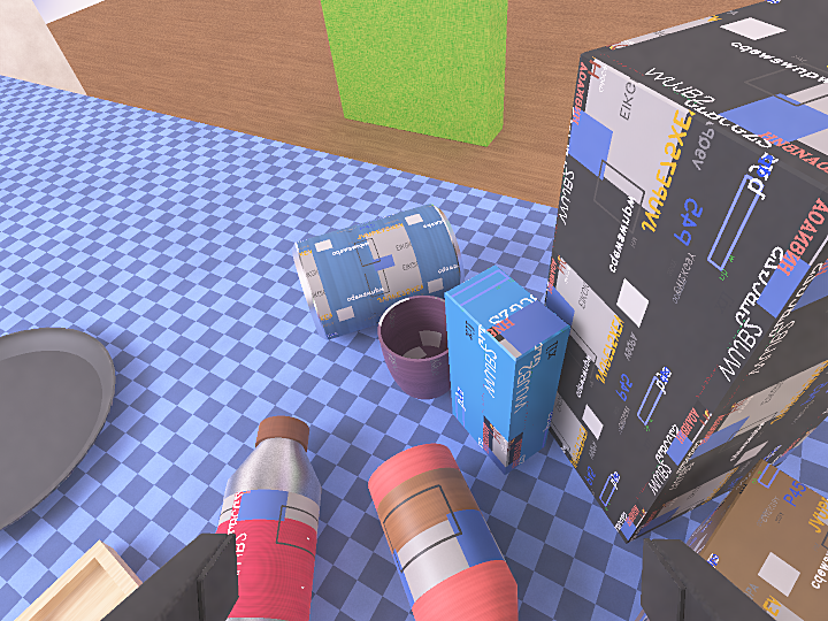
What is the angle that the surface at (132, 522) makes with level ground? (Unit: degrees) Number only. 0
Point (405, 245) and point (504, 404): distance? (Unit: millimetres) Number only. 139
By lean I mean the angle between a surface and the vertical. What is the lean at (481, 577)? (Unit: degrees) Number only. 70
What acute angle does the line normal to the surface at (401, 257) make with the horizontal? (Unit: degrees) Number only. 50
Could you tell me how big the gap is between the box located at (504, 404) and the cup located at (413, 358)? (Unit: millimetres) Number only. 9
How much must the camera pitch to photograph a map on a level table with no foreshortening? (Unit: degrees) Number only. 42
